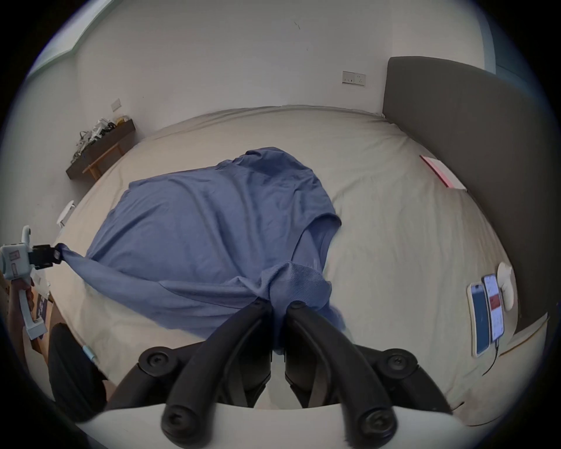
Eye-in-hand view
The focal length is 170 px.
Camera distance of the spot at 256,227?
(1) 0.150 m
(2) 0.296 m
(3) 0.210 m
(2) 0.296 m

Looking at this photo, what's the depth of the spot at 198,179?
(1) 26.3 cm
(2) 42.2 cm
(2) 42.2 cm

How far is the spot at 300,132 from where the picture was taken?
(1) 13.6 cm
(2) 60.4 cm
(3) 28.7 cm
(2) 60.4 cm

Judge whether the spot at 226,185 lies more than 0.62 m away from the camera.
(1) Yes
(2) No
(2) No

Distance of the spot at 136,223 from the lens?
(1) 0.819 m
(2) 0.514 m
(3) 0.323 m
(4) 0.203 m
(3) 0.323 m

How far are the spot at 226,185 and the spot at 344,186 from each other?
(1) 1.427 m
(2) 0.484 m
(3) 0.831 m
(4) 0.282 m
(4) 0.282 m

